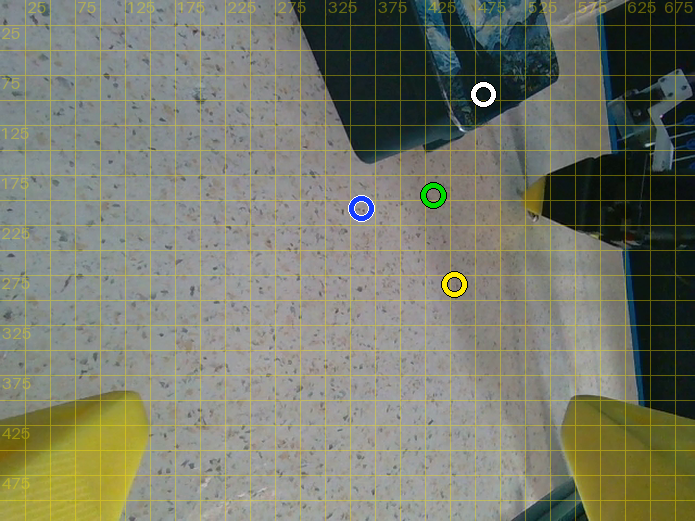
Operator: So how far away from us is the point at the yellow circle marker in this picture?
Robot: about 328mm
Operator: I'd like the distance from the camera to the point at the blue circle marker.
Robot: about 268mm
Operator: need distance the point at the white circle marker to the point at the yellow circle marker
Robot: about 144mm
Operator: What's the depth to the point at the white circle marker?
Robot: about 237mm
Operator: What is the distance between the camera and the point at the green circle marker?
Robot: about 322mm
